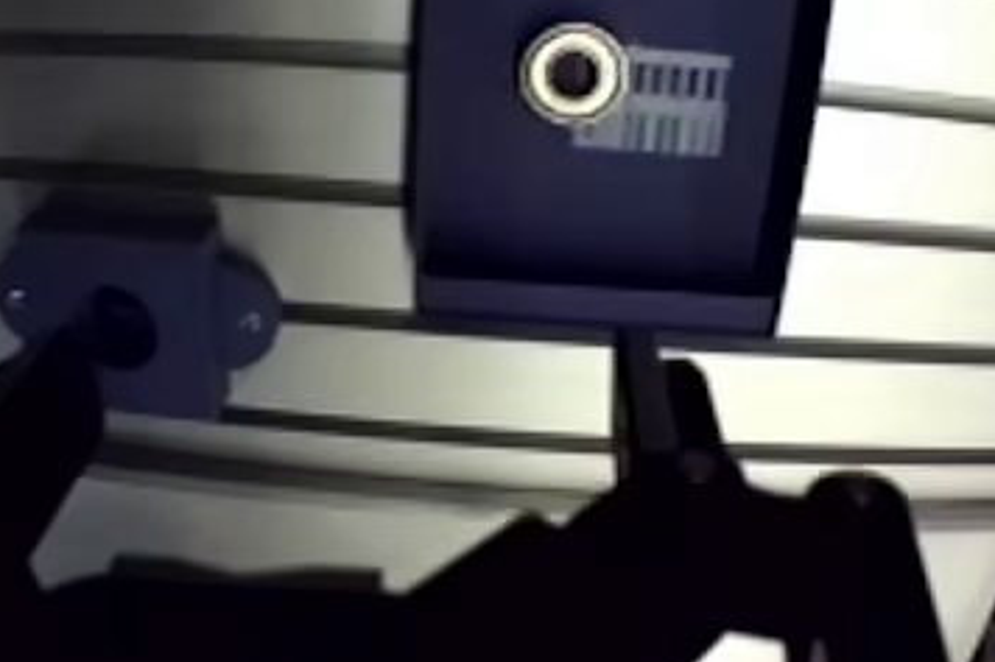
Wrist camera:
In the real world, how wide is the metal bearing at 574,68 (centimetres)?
Roughly 3.4 cm.
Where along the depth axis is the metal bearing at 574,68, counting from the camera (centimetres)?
I'd say 34.9 cm.
